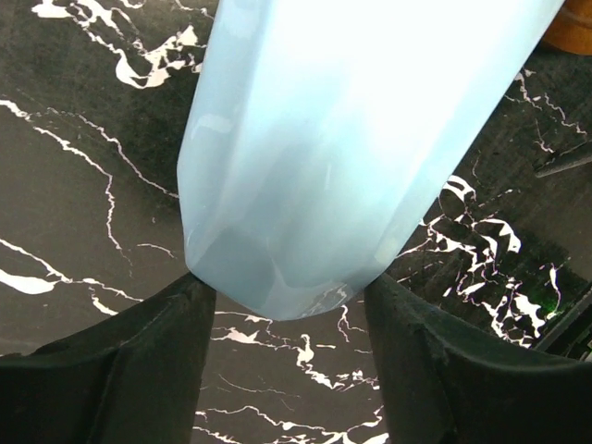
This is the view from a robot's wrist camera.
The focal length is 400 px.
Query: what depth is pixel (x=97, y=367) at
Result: That's 0.064 metres.
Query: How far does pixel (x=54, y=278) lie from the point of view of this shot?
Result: Roughly 0.167 metres from the viewpoint.
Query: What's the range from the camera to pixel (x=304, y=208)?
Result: Its depth is about 0.104 metres.
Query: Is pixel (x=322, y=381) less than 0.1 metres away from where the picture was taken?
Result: no
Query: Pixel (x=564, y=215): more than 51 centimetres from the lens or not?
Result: no
